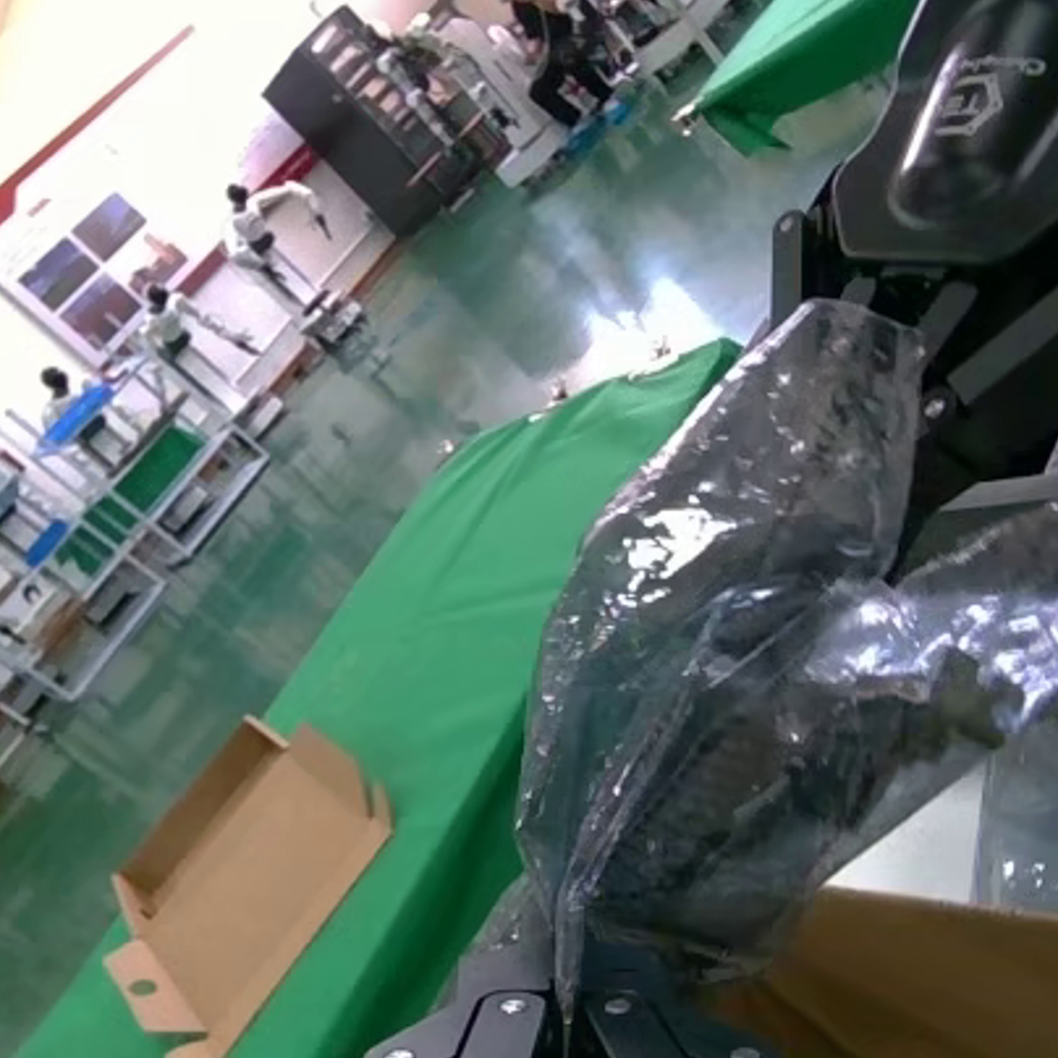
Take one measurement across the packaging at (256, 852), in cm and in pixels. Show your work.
Real size: about 29.3 cm
Edge pixels: (132, 1013), (336, 750)
Size in the image = sqrt((336 - 132)^2 + (1013 - 750)^2) = 333 px
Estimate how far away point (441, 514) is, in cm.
138.7
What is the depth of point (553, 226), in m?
5.750
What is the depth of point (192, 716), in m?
4.615
